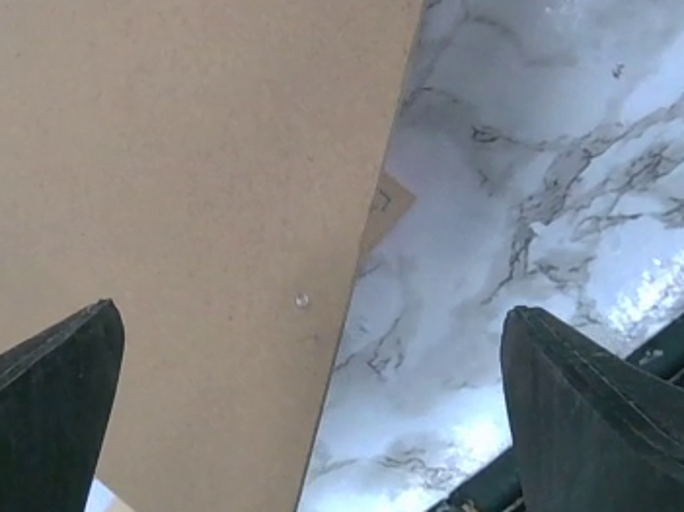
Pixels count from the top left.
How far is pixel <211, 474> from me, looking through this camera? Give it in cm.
Approx. 24.8 cm
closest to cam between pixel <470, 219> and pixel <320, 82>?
Pixel <320, 82>
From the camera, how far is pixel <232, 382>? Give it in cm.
Approx. 23.6 cm
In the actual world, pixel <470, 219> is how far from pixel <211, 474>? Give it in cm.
Approx. 17.9 cm
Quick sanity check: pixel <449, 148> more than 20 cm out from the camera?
Yes
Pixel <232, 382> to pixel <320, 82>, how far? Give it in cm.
Approx. 9.6 cm
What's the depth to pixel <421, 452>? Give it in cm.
Approx. 36.8 cm
